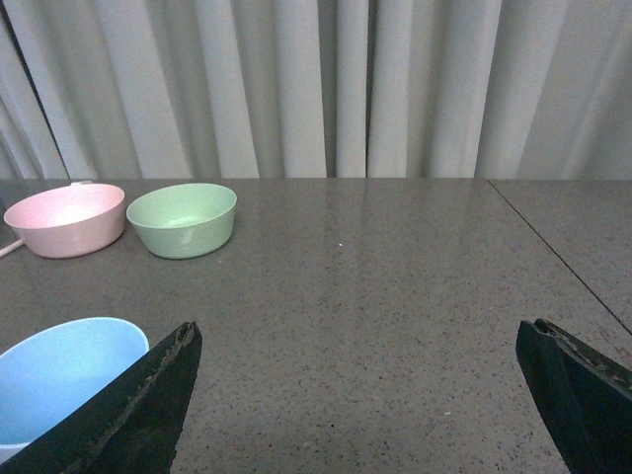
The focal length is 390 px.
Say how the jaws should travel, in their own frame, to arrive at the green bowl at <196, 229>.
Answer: 13.0 cm left, 11.7 cm down and 27.1 cm forward
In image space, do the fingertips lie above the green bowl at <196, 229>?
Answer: no
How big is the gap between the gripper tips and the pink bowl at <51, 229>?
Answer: 40.2 cm
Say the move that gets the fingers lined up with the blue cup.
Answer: 14.5 cm left and 9.4 cm down
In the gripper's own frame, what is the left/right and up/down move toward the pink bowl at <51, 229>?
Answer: 27.5 cm left and 11.6 cm down
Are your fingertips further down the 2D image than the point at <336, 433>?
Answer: no
